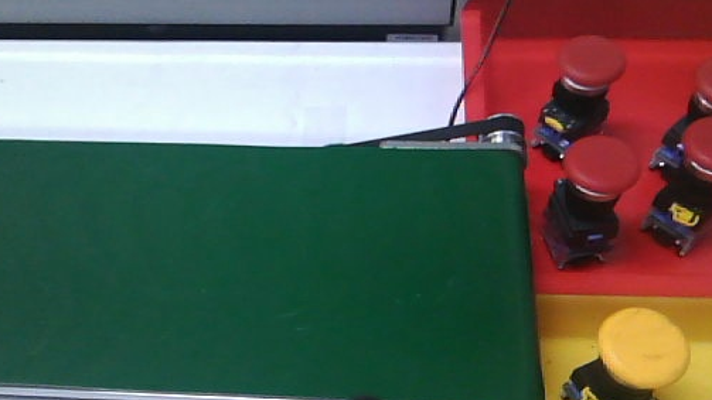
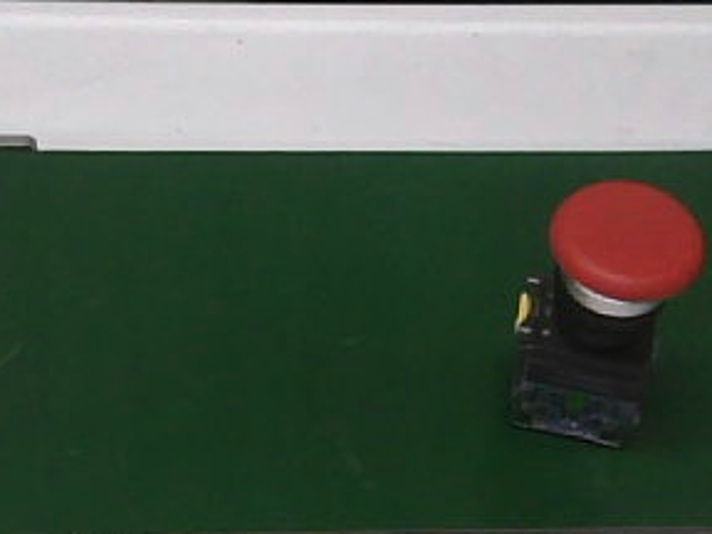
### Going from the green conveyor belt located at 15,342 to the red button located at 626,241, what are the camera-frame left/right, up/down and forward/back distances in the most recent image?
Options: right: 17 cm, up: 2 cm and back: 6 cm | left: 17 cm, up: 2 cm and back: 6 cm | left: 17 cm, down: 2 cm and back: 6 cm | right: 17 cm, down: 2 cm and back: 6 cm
right: 17 cm, up: 2 cm and back: 6 cm

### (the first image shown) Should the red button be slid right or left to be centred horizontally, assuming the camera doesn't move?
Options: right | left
left

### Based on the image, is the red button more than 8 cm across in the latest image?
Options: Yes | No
No

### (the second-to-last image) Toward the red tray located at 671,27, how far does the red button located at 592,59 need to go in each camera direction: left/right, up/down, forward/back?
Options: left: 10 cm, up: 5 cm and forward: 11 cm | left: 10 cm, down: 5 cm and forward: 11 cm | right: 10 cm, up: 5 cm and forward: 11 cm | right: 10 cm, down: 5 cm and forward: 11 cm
right: 10 cm, up: 5 cm and forward: 11 cm

